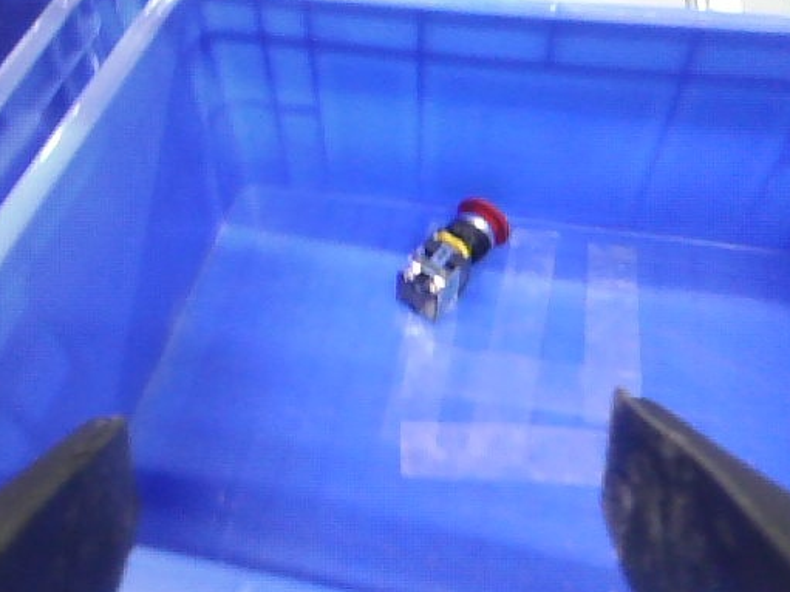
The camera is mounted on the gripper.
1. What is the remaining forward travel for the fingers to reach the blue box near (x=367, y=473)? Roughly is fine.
approx. 24 centimeters
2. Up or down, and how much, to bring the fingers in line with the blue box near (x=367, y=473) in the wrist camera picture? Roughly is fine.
18 centimeters down
